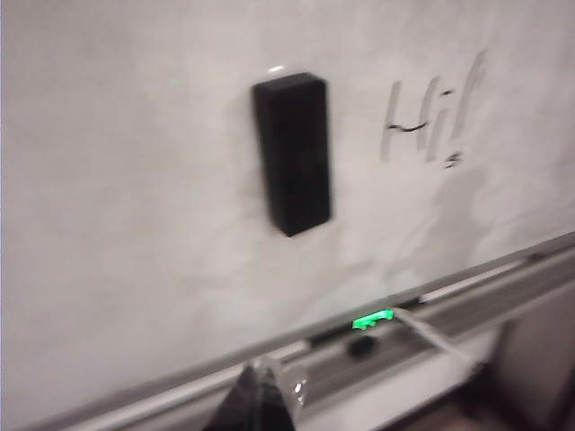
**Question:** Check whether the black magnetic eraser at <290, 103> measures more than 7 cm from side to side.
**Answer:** no

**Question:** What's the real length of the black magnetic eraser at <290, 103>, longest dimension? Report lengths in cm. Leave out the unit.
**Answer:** 13.3

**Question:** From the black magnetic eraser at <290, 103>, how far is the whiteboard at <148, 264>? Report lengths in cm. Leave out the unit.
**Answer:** 16.8

